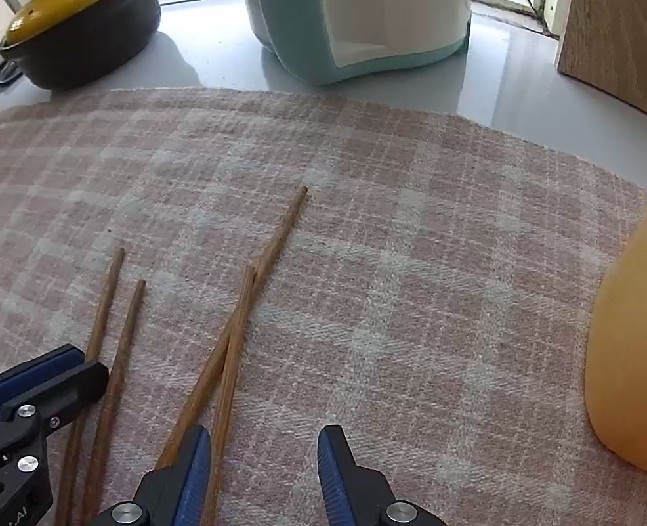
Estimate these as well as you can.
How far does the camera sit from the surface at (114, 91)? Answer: About 27.7 cm
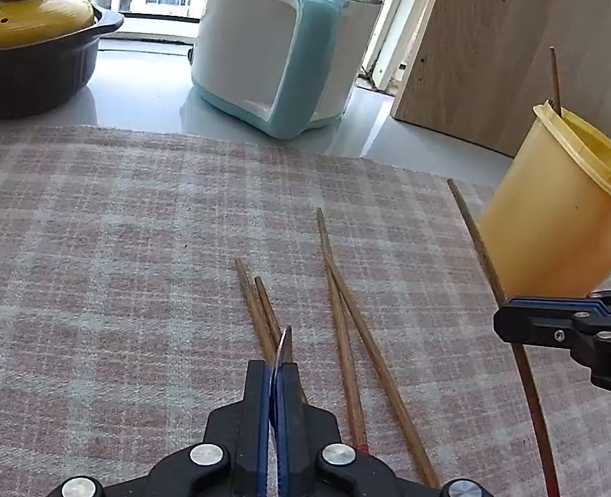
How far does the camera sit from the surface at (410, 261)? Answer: About 30.1 cm
